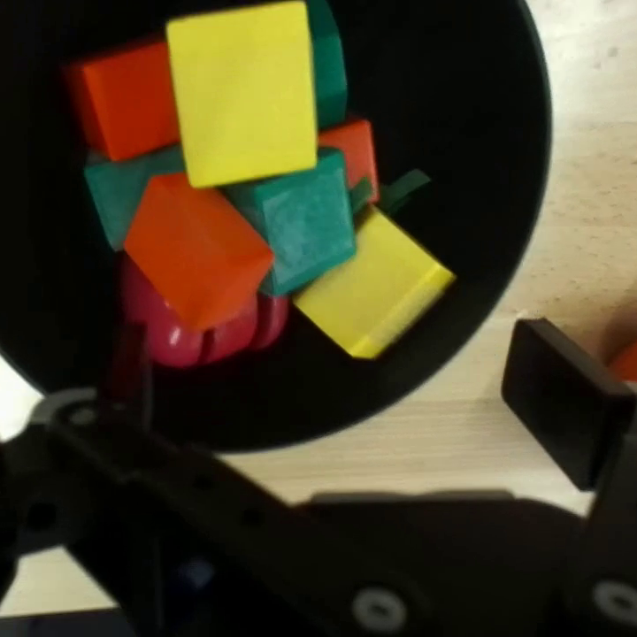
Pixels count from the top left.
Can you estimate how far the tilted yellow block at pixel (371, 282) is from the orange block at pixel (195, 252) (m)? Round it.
My estimate is 0.06 meters.
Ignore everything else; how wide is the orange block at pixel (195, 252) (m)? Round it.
I'd estimate 0.04 meters.
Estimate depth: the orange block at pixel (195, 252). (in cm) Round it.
I'd say 17 centimeters.
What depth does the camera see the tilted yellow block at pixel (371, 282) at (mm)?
It's 207 millimeters away.
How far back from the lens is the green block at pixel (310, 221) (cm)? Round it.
It's 18 centimeters away.
